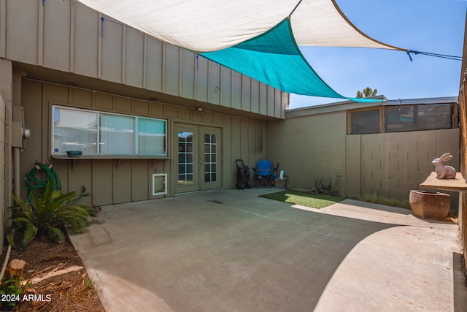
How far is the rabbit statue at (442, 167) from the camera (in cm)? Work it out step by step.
Edges: (446, 152), (446, 179)
Physical size ≈ 29.6 cm
Size in the image = 179 − 152 = 27 px
Focal length ≈ 220 px
Depth = focal length × physical size / size in the image = 220 × 29.6 / 27 = 241.2 cm
